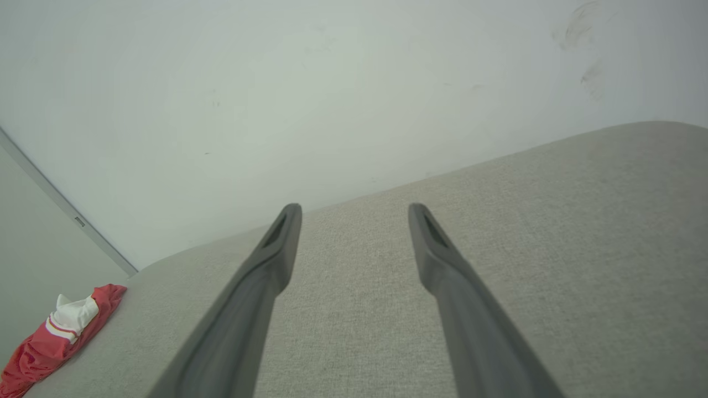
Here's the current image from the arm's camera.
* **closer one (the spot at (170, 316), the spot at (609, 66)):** The spot at (170, 316)
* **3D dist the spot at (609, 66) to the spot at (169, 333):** 33.6 inches
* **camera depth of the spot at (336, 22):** 20.2 inches
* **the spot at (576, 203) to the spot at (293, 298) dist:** 12.5 inches
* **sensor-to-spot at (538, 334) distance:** 7.3 inches
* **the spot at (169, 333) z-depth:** 13.9 inches
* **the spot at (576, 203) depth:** 10.6 inches
